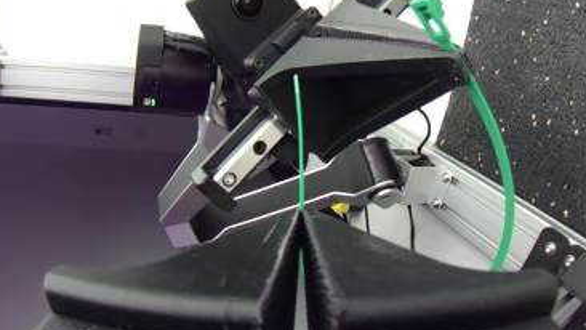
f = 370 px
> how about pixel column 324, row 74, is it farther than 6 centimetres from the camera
Yes.
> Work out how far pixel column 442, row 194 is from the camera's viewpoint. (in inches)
Roughly 18.5 inches.
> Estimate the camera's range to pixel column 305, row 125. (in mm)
Roughly 155 millimetres.
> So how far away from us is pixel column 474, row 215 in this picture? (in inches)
Roughly 16.7 inches.
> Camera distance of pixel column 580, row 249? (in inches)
Roughly 11.1 inches.
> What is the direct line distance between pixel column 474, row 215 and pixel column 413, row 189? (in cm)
Roughly 9.1 centimetres.
